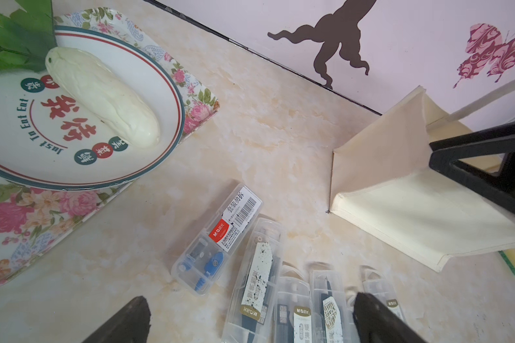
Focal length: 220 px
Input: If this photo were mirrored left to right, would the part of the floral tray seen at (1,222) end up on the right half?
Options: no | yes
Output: yes
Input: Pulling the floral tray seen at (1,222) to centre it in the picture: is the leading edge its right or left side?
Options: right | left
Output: right
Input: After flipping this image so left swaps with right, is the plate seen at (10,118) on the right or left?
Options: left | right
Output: right
